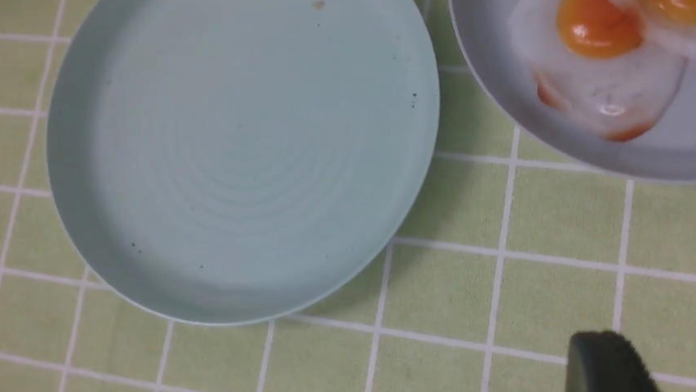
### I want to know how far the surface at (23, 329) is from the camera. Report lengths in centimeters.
36.4 centimeters

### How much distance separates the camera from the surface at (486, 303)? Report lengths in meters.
0.306 meters

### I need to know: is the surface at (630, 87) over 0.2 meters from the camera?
yes

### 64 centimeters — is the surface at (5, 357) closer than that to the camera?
yes

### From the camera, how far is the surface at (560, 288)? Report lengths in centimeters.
29.9 centimeters

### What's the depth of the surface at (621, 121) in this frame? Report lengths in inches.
11.8 inches

